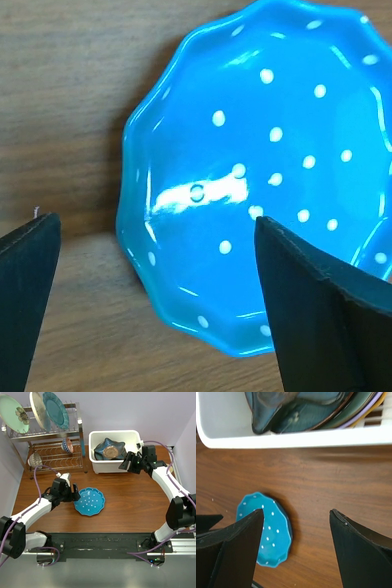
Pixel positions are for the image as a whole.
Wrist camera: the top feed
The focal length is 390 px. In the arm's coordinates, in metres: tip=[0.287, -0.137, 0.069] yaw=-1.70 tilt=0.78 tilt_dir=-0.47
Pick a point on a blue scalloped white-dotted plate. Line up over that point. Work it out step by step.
Blue scalloped white-dotted plate: pixel (276, 167)
Going straight down, the gripper lands at: (133, 202)
Offset right in the image ≈ 0.085 m
Offset up in the image ≈ 0.012 m
Image right, in the arm's axes = (cos(yaw), sin(yaw)) = (cos(-1.70), sin(-1.70)) = (-0.129, -0.992)
Image up, in the arm's axes = (-sin(yaw), cos(yaw)) = (0.992, -0.129)
Move = offset right × image right + offset up × image up = 0.085 × (-0.129, -0.992) + 0.012 × (0.992, -0.129) = (0.001, -0.086) m
New position = tip + move = (0.287, -0.137) + (0.001, -0.086) = (0.288, -0.223) m
Length of the move = √(0.001² + (-0.086)²) = 0.086 m
Lined up before the move (within 0.02 m)? 0.086 ≥ 0.02, so no
